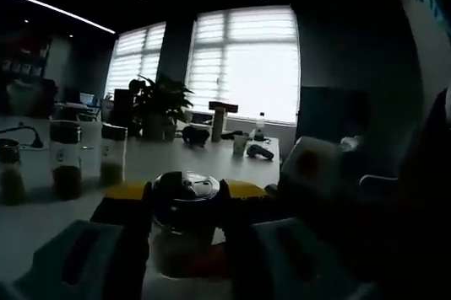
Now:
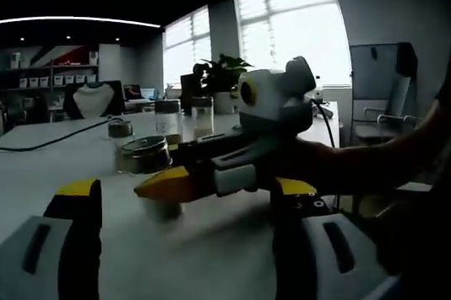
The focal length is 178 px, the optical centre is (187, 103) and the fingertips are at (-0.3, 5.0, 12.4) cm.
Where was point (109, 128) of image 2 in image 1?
out of view
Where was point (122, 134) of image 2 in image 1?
[11, 159]
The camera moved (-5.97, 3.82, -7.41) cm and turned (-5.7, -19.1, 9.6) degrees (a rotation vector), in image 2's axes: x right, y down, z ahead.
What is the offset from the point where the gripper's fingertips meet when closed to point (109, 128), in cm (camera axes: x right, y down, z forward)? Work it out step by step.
In image 1: out of view, so can't triangulate
Depth ≈ 28.2 cm
Right of the camera ≈ -13.4 cm
Down from the camera ≈ 4.2 cm
Offset = (right, down, depth) - fingertips = (-13.4, 4.2, 28.2) - (-0.3, 5.0, 12.4) = (-13.1, -0.8, 15.8) cm
Between the fingers? no
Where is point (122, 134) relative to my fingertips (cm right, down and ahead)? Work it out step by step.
In image 1: (11, 159)
Lens distortion: too large to triangulate
Depth ≈ 28.3 cm
Right of the camera ≈ -10.9 cm
Down from the camera ≈ 5.2 cm
Offset = (right, down, depth) - fingertips = (-10.9, 5.2, 28.3) - (-0.3, 5.0, 12.4) = (-10.6, 0.2, 15.9) cm
Between the fingers? no
